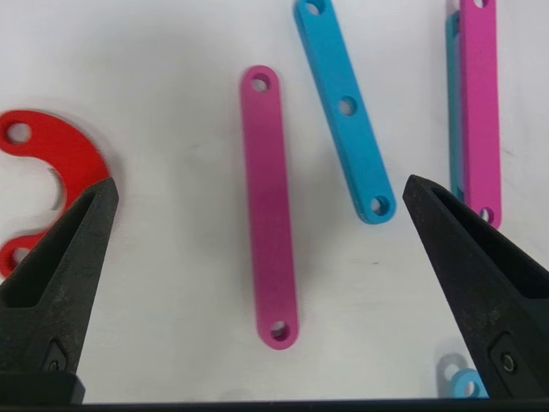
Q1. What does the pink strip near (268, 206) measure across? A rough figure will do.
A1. 2 centimeters

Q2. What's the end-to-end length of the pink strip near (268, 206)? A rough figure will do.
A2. 13 centimeters

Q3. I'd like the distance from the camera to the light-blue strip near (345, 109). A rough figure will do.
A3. 18 centimeters

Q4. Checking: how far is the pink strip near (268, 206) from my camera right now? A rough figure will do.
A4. 17 centimeters

